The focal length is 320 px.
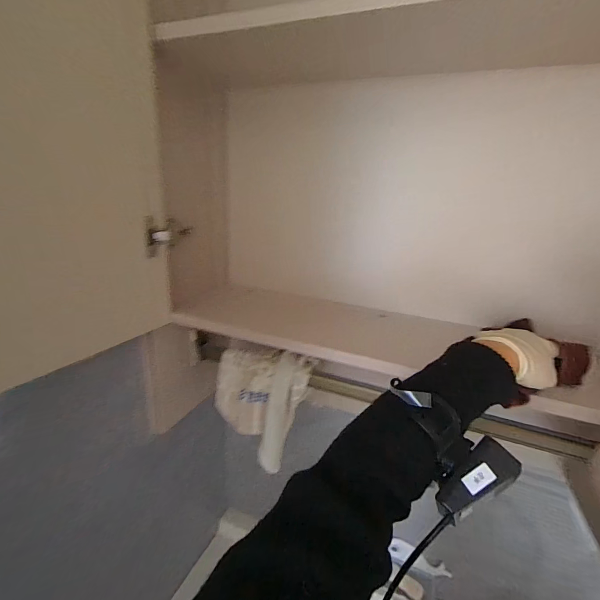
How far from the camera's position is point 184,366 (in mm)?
654

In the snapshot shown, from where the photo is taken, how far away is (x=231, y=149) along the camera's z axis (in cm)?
62.1

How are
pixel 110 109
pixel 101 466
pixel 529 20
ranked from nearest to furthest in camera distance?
pixel 110 109
pixel 529 20
pixel 101 466

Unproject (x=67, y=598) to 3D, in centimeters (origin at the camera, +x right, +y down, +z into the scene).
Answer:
(-42.1, 54.1, 57.4)

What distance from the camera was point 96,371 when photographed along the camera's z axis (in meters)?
0.46

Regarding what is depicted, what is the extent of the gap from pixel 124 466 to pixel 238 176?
2.010 ft

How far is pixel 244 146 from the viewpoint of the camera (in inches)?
24.26

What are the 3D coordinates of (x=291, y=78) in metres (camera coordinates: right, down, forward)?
(-0.014, -0.386, 0.551)

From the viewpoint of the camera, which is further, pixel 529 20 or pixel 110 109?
pixel 529 20

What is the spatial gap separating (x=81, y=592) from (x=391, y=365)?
0.73 meters

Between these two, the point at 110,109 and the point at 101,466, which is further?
the point at 101,466

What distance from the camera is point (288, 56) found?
0.53 metres

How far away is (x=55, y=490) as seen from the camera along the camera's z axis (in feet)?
1.62

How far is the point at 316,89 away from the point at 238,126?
157mm

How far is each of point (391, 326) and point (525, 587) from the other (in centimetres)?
70.9

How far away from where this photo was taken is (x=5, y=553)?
0.45m

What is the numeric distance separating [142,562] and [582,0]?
1.28m

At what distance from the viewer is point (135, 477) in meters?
0.65

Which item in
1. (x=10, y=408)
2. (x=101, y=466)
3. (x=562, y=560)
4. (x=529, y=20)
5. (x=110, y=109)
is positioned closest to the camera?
(x=10, y=408)

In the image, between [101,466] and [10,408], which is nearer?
[10,408]

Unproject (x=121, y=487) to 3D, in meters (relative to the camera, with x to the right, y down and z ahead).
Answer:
(-0.352, 0.370, 0.626)

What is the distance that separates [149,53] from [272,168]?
0.27 meters

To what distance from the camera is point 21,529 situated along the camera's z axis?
0.47 meters
